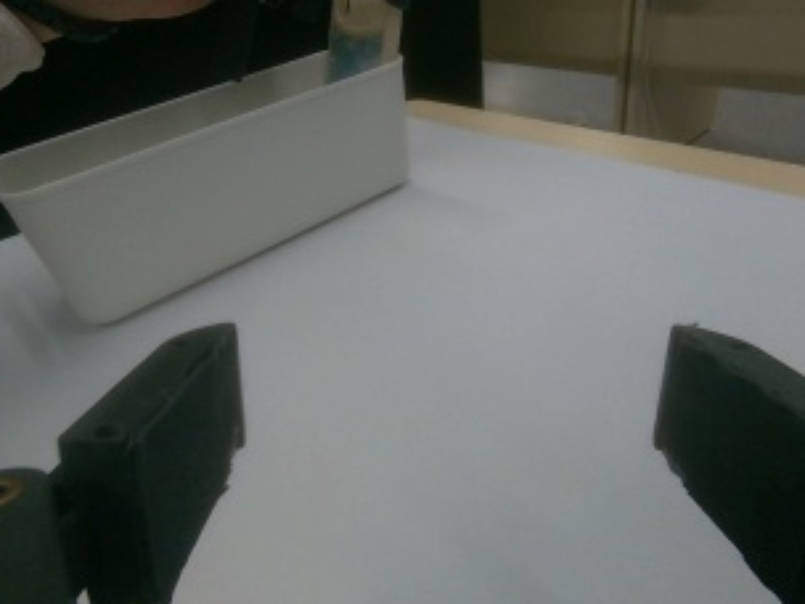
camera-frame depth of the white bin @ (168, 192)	34cm
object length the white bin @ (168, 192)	25cm
